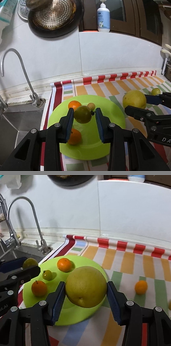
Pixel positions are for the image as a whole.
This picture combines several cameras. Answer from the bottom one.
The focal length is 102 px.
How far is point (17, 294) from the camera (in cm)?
8.6
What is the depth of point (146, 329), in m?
0.139
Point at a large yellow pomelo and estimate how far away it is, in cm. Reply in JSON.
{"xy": [86, 286], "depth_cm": 9.8}
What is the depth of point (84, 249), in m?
0.392
